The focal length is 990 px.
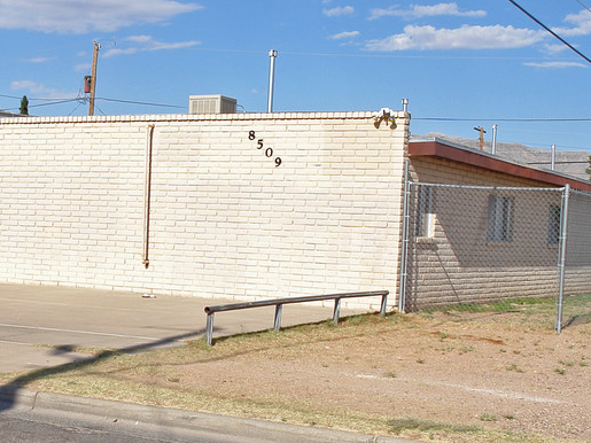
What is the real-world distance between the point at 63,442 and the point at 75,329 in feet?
17.5

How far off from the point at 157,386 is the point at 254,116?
8402 mm

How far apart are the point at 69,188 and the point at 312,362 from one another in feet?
28.0

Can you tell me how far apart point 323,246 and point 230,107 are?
361 centimetres

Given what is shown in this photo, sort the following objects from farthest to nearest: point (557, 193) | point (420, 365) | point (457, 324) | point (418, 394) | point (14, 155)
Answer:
point (557, 193) → point (14, 155) → point (457, 324) → point (420, 365) → point (418, 394)

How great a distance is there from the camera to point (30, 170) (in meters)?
18.3

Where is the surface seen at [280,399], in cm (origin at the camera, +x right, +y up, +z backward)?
(-15, -153, -868)

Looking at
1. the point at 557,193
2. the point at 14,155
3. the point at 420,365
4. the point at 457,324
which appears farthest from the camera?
the point at 557,193

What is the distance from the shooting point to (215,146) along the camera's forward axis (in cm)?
1689

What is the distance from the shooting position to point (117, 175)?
57.7 ft

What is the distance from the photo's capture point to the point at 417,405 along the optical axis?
883 cm

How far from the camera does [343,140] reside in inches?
628

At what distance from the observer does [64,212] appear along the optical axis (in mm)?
17990

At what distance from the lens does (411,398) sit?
9137 mm

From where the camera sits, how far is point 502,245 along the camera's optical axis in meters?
19.2

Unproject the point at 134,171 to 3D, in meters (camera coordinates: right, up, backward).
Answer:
(-2.86, 0.88, -17.43)

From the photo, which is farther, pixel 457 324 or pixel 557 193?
pixel 557 193

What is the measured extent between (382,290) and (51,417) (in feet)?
26.1

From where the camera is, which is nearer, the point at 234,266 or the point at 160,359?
the point at 160,359

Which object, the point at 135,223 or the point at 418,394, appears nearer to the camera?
the point at 418,394

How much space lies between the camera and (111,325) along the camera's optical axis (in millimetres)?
12959

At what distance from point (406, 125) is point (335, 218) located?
1845mm

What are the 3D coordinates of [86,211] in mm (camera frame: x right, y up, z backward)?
(-3821, 165, -17810)
